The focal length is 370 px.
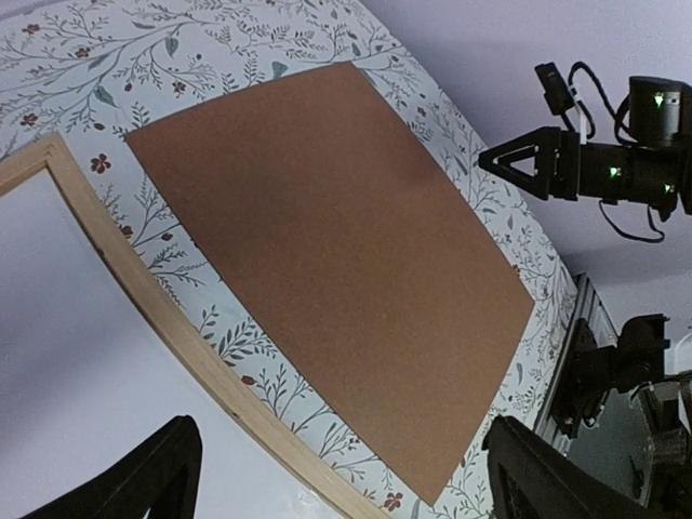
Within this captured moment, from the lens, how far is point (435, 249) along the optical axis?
0.38 metres

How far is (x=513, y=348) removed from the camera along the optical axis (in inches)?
15.42

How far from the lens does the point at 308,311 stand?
278 millimetres

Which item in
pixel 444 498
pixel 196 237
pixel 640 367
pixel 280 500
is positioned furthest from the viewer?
pixel 640 367

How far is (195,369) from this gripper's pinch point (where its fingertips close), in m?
0.14

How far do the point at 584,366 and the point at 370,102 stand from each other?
0.45 m

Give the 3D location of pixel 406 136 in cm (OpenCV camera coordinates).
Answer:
(7.7, -14.2, 42.7)

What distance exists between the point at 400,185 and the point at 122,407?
0.33 metres

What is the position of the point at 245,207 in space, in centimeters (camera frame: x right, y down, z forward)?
(-7.6, -3.7, 28.3)

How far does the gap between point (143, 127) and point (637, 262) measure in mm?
741

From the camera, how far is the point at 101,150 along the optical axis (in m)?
0.23

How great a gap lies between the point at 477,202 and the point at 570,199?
0.543 feet

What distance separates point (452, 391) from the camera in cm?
32.2

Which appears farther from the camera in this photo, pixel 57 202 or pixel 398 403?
pixel 398 403

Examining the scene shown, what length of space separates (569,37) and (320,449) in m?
0.60

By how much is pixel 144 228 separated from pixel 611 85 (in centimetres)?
60.0

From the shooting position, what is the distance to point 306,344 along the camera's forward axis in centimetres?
26.7

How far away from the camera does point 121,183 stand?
0.24 m

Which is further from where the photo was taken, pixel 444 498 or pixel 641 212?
pixel 641 212

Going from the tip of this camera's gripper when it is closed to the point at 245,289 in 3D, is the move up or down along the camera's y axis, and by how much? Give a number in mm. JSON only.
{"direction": "up", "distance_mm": 27}

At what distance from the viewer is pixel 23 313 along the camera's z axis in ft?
0.53

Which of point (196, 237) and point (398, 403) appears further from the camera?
point (398, 403)

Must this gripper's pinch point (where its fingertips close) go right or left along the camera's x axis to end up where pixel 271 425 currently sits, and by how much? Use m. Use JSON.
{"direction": "left", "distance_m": 0.044}

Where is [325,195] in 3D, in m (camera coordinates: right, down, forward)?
(-0.015, -0.053, 0.329)

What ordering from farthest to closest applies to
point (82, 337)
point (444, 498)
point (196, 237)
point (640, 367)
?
point (640, 367), point (444, 498), point (196, 237), point (82, 337)

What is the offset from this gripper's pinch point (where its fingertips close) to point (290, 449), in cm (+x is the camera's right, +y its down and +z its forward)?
(-3.3, 7.1, 11.6)

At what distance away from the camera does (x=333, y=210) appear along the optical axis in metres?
0.33
